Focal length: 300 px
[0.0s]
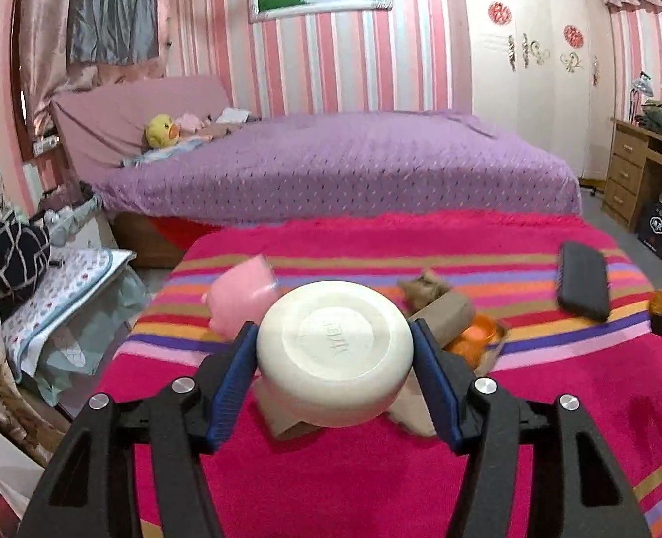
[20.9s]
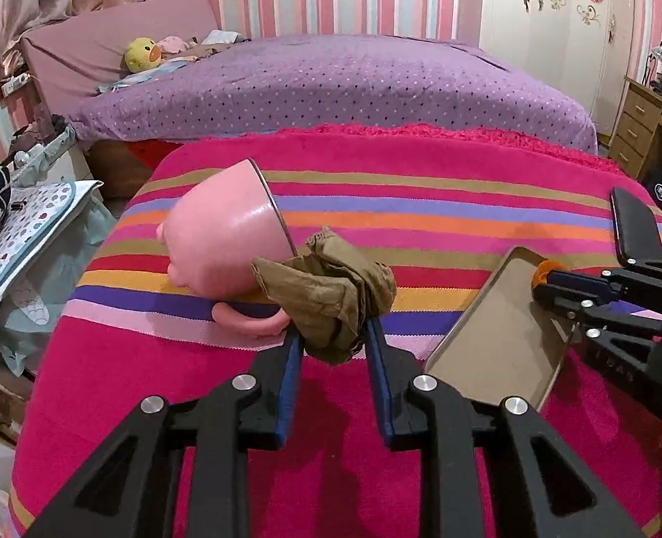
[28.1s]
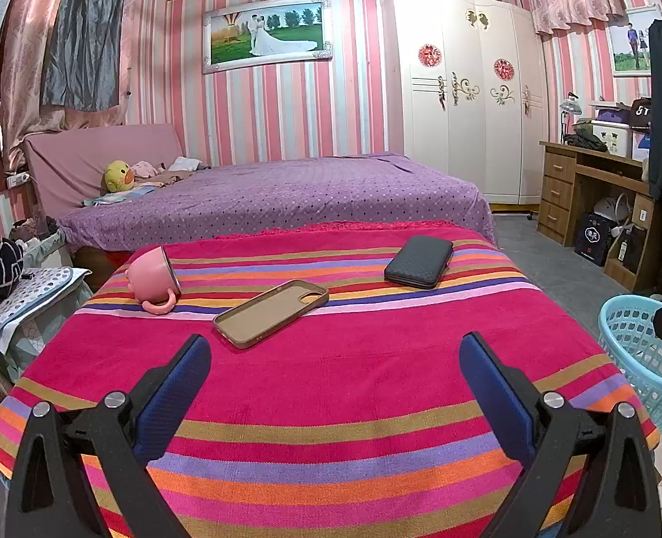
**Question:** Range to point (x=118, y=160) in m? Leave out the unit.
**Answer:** 1.634

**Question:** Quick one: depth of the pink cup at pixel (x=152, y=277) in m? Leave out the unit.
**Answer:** 0.377

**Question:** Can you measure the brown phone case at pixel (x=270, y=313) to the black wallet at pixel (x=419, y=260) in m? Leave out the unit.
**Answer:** 0.236

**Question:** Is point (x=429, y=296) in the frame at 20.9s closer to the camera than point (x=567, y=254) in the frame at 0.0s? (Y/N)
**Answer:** Y.

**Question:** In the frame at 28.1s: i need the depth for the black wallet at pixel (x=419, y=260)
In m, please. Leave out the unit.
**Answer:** 0.456

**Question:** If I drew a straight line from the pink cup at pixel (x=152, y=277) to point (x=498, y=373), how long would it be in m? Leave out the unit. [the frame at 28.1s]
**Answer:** 0.424

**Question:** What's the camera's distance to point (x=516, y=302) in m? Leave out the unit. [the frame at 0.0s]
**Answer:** 0.302

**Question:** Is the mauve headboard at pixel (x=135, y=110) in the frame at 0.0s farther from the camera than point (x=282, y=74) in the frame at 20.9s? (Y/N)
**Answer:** Y.

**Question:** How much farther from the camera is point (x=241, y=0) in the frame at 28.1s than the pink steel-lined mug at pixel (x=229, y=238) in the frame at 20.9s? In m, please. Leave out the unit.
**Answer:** 1.972

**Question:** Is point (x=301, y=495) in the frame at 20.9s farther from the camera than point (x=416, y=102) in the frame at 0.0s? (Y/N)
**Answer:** N.

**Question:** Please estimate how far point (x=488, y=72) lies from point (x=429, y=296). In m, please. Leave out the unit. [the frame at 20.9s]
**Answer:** 1.133

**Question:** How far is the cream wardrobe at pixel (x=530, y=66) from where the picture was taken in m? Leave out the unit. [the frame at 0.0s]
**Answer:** 1.595

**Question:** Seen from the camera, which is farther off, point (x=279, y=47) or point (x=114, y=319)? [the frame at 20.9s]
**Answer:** point (x=279, y=47)

